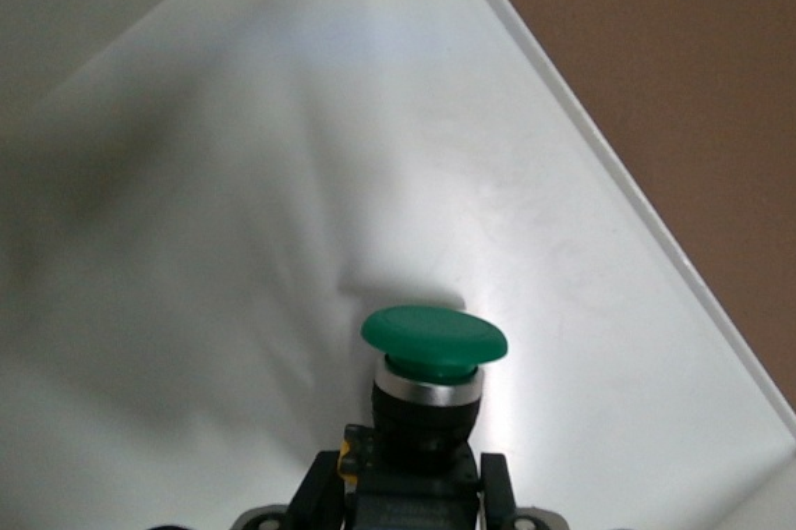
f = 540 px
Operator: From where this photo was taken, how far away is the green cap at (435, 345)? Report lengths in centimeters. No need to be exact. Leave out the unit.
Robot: 14
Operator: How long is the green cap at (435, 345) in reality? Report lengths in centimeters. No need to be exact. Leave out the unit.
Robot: 4
